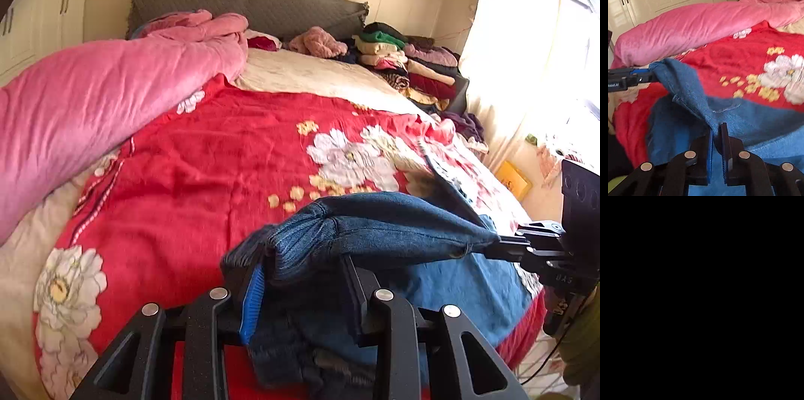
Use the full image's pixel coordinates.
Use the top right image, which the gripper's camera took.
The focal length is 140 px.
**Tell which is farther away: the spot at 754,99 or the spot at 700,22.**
the spot at 700,22

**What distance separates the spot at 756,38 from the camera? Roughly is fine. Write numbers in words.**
four hundred ninety-one millimetres

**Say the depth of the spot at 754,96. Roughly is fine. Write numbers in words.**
two hundred sixty-seven millimetres

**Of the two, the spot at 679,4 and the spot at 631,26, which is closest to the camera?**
the spot at 631,26

